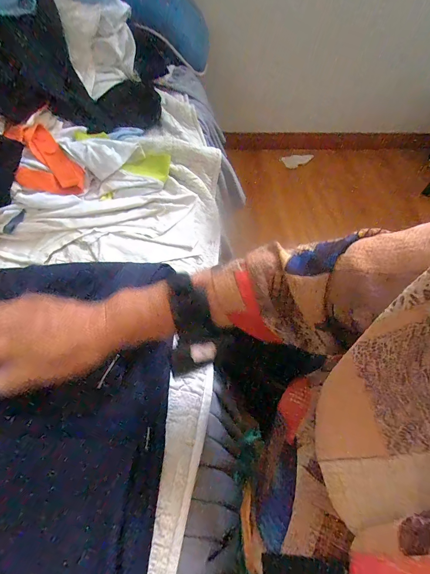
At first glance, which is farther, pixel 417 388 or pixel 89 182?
pixel 89 182

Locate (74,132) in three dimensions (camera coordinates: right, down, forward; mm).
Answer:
(-268, -298, 574)

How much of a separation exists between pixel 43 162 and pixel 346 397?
57.9 centimetres

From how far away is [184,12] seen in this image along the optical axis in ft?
2.561

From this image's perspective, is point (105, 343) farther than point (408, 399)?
Yes

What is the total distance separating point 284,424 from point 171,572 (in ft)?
0.565

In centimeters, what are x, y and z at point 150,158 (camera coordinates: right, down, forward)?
(-12.9, -26.1, 59.3)

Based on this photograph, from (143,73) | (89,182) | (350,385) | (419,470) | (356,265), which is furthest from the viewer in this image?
(143,73)

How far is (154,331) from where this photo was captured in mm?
289

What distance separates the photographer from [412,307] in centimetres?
17.5

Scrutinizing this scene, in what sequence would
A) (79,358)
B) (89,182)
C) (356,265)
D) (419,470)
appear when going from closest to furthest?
(419,470) → (356,265) → (79,358) → (89,182)

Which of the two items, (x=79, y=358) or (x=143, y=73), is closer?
(x=79, y=358)

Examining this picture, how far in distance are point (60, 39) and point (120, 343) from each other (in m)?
0.686

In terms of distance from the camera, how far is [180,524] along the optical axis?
306mm

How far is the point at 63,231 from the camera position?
0.496 metres

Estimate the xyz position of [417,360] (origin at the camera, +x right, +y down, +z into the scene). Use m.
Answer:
(0.130, 0.047, 0.177)

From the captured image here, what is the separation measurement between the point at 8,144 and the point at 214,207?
0.359 meters

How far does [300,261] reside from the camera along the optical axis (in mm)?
274

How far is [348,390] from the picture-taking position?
20.7cm

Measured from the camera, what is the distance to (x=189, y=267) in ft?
1.610

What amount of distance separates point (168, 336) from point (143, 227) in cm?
28.4

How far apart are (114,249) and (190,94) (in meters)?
0.557

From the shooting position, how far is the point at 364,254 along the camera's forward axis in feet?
0.751
